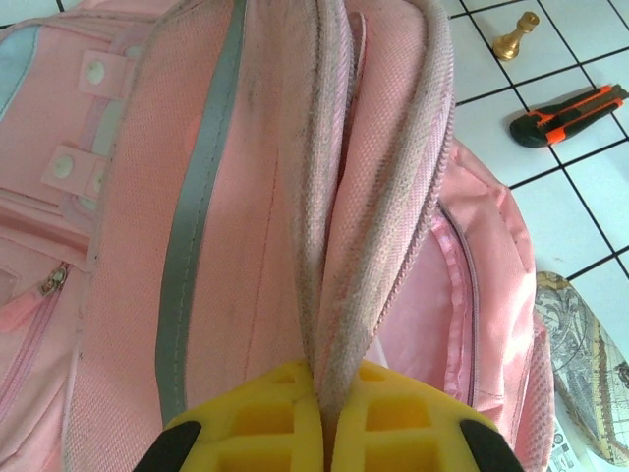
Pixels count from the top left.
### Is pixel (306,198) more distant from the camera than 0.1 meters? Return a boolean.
False

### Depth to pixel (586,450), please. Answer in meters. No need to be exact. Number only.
0.31

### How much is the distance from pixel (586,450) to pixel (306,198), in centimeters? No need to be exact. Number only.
37

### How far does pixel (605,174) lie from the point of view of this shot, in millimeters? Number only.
403

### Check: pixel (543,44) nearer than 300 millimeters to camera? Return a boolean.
False

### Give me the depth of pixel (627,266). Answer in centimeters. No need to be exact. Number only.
38

